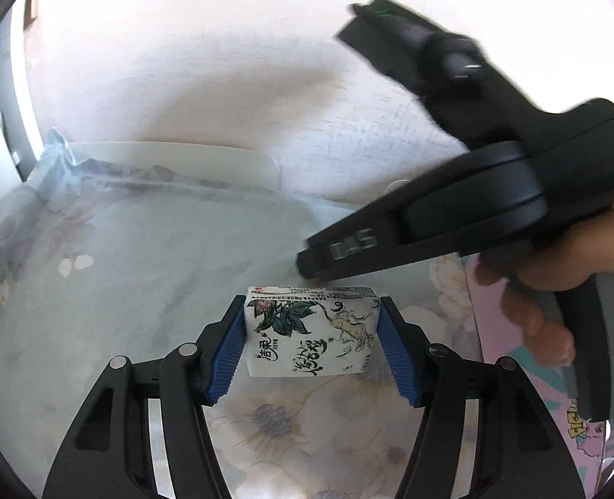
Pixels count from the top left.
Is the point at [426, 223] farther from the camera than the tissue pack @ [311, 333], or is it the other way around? tissue pack @ [311, 333]
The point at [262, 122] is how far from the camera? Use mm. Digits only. 198
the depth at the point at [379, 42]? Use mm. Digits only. 66
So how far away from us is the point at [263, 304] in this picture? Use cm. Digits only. 10.3
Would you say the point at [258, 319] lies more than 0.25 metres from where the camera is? no
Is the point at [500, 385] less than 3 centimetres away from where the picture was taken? no
